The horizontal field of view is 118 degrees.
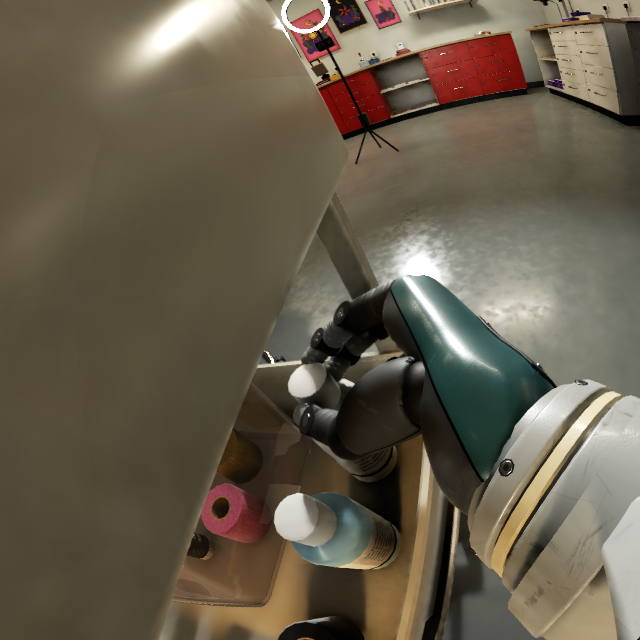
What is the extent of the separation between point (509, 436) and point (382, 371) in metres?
0.050

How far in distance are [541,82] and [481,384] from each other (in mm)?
5167

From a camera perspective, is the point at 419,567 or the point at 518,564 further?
the point at 419,567

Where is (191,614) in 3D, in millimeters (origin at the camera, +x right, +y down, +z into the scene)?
(-140, 320, 208)

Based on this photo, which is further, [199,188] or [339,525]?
[339,525]

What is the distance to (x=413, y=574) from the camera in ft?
0.399

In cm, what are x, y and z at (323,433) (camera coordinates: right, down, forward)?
(0.2, 5.2, 13.6)

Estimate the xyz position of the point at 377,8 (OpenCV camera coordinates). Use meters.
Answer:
(0.766, -4.152, 2.602)

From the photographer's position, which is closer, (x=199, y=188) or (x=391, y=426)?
(x=199, y=188)

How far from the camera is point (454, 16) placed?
240.1 centimetres

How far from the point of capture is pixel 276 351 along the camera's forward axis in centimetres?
118.2

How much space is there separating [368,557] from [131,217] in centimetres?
21.3

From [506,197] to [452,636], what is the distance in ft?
5.288

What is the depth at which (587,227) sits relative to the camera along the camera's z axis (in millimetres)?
851

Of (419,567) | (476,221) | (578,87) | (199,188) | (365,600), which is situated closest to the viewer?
(199,188)

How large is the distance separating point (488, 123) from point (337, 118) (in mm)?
2136

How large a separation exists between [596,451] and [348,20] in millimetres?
4982

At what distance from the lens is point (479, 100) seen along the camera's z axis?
2.862 meters

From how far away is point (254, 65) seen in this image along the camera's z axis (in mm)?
63

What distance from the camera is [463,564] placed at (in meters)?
0.435

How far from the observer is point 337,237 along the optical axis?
7.09 inches

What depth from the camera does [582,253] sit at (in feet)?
2.608

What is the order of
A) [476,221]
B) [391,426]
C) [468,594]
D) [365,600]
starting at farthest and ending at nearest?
[476,221] → [468,594] → [365,600] → [391,426]
